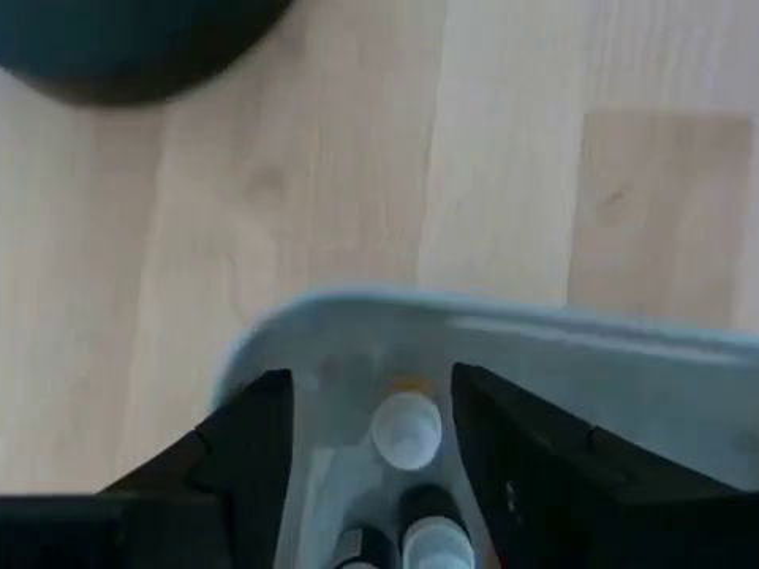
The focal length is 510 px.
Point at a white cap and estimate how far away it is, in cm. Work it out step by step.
Location: (435, 542)
Opposite edges: (404, 542), (470, 542)
Apparent span = 470 − 404 = 66 px
Actual span ≈ 1.6 cm
Distance = focal length × actual span / apparent span = 510 × 1.6 / 66 = 12.4 cm
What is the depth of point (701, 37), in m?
0.151
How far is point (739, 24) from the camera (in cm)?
14.9
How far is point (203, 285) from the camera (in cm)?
17.2
